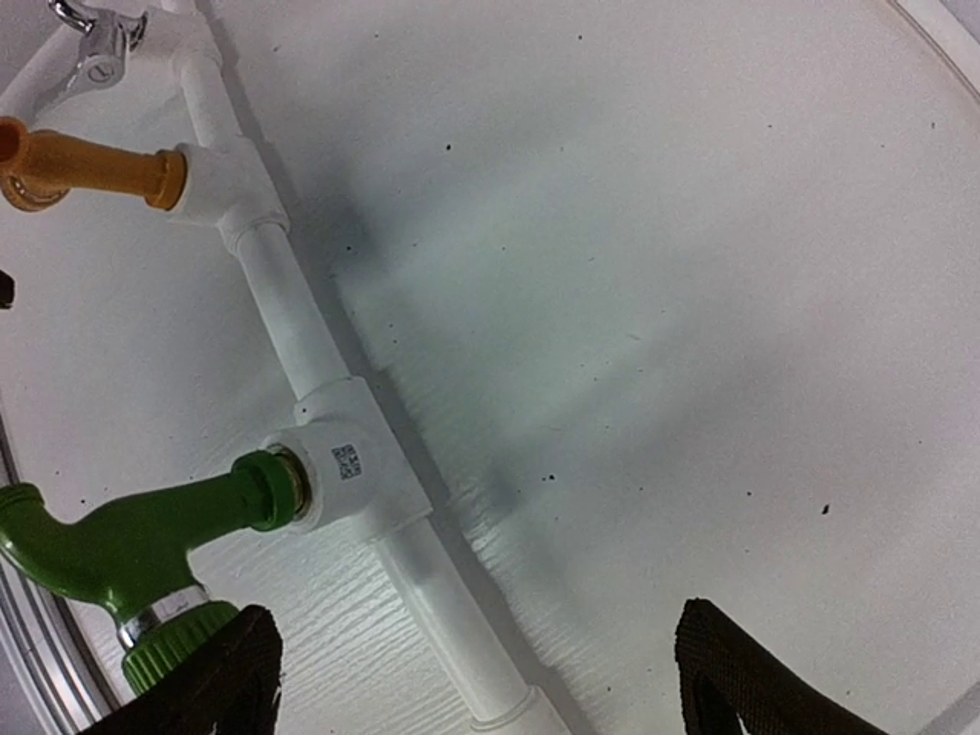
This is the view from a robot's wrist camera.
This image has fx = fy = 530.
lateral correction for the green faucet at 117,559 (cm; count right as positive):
-9.4
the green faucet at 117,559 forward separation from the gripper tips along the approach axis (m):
0.013
